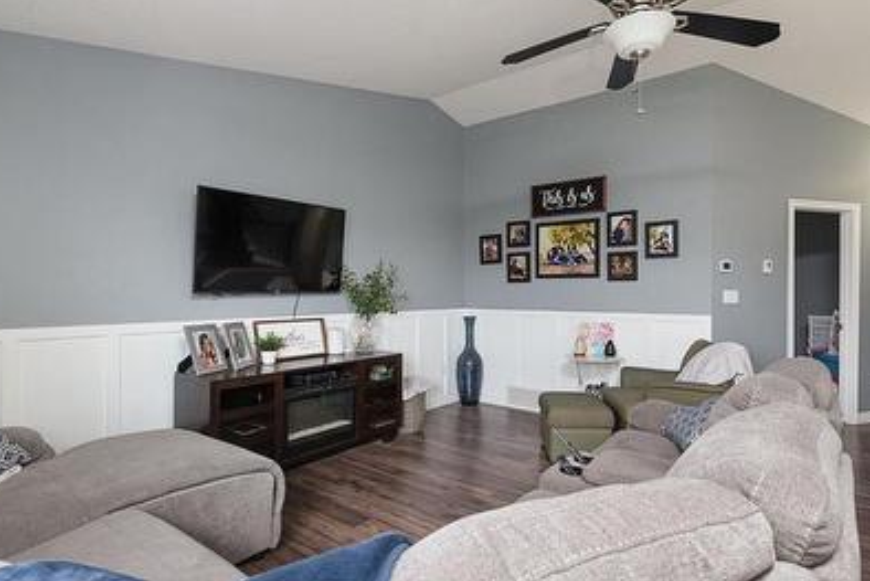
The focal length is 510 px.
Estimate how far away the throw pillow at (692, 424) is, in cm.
230.4
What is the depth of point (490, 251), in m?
5.195
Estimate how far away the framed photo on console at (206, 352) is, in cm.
335.7
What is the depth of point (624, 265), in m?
4.312
